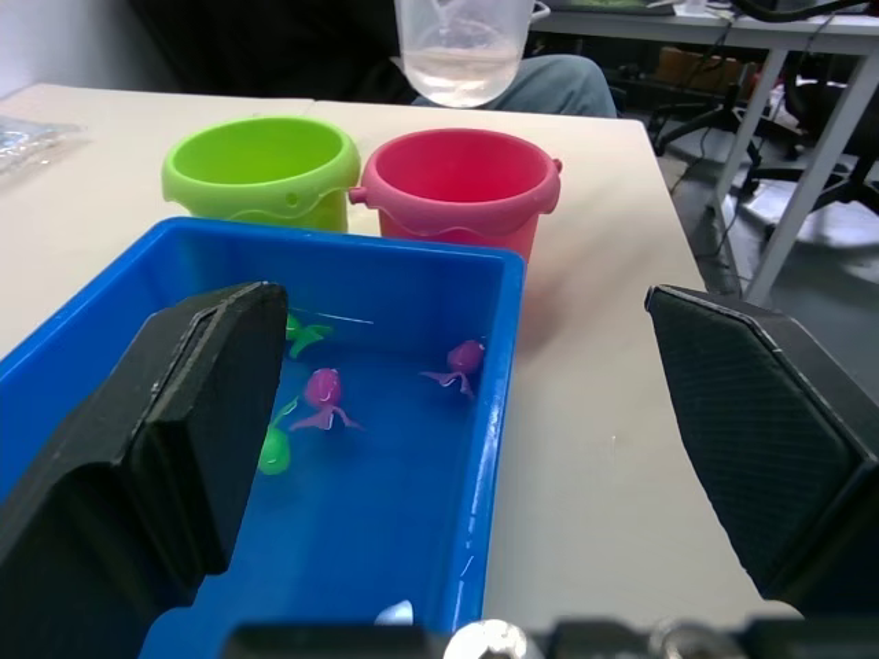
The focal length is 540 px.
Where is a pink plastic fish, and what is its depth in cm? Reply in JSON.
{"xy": [464, 357], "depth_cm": 27.3}
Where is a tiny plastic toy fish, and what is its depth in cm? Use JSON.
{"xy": [300, 335], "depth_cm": 29.8}
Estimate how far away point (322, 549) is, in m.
0.210
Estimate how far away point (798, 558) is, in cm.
6.3
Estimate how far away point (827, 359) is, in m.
0.066
